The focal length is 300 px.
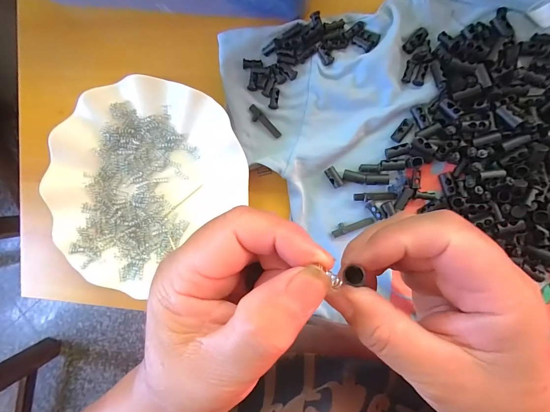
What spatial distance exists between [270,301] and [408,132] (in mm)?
195

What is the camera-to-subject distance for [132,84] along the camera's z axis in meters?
0.257

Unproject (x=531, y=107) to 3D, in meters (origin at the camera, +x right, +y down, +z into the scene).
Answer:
(0.188, -0.072, 0.223)

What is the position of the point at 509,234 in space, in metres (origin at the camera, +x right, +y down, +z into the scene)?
(0.172, 0.021, 0.223)

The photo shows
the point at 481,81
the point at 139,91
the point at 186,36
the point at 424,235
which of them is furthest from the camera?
the point at 186,36

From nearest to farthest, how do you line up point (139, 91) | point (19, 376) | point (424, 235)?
point (424, 235) → point (139, 91) → point (19, 376)

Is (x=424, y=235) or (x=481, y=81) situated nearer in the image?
(x=424, y=235)

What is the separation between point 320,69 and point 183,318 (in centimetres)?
21.6

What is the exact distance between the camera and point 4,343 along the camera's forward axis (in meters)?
0.994

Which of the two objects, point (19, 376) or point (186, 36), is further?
point (19, 376)

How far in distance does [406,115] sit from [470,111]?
0.148 feet

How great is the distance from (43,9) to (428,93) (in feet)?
1.236

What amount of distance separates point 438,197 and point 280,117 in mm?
145

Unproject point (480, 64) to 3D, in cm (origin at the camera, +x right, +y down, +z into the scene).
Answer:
(15.1, -10.4, 22.2)

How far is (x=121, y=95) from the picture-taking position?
0.857 ft

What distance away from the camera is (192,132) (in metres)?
0.262

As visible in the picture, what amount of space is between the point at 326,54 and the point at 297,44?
0.024 m

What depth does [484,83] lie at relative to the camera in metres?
0.221

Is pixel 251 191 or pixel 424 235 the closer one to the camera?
pixel 424 235

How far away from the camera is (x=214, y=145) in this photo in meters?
0.256

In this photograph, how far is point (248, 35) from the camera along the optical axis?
25.3 centimetres

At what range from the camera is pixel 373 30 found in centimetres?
23.9

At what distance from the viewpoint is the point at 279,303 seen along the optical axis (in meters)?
0.108
